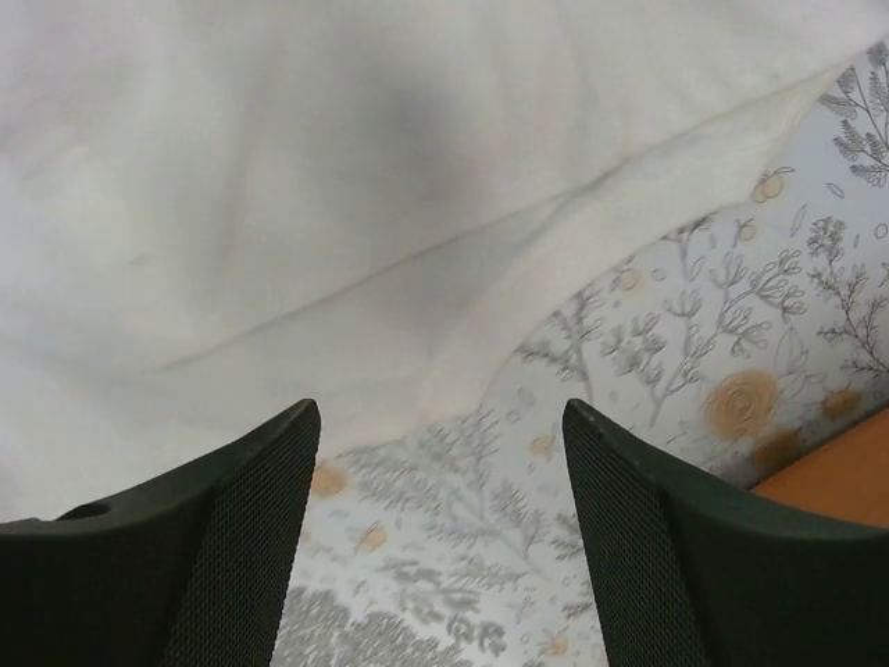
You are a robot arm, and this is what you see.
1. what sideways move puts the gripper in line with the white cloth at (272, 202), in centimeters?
left: 6.4 cm
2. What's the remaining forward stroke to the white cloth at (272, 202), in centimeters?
9.1 cm
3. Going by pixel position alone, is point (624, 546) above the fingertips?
no
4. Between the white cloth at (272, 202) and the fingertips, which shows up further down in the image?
the fingertips
